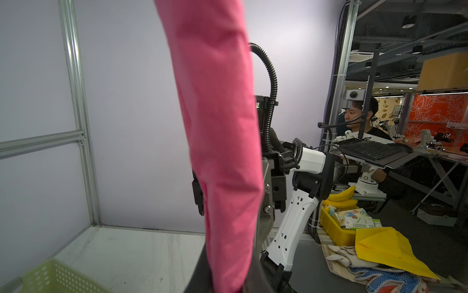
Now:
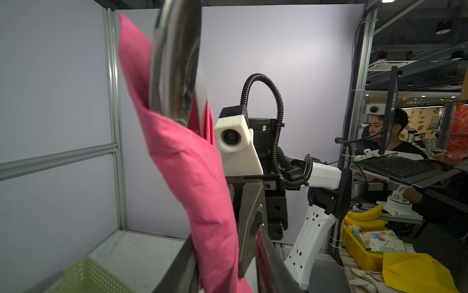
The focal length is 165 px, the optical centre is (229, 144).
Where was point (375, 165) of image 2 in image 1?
[352, 149]
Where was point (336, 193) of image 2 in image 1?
[320, 176]
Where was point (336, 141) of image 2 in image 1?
[319, 125]
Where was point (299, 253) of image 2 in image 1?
[284, 237]
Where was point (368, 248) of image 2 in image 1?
[343, 225]
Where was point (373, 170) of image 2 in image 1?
[351, 153]
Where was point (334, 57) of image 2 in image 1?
[319, 40]
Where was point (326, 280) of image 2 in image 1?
[306, 257]
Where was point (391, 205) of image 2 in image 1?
[361, 185]
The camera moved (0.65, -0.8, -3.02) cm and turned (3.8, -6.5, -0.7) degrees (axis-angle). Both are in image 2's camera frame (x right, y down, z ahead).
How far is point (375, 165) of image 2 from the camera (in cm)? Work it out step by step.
In image 1: (352, 149)
Lens distortion: small
Without the rotation = (352, 149) rotated by (-3.8, 6.5, 0.7) degrees = (385, 163)
Shift in x = 385 - 375 = 10 px
Pixels from centre = 385 - 229 = 156 px
Depth = (focal length × move right - pixels from centre × move ahead) / shift = (165 × 0.65 - 156 × (-3.02)) / 10 = (107.25 - (-471.12)) / 10 = 578.37 / 10 = 57.8 cm
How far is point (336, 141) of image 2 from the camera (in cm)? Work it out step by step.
In image 1: (319, 125)
Lens distortion: small
Without the rotation = (319, 125) rotated by (-3.8, 6.5, 0.7) degrees = (345, 136)
Shift in x = 345 - 336 = 9 px, too small to triangulate
Depth by eye ≈ 51.8 cm
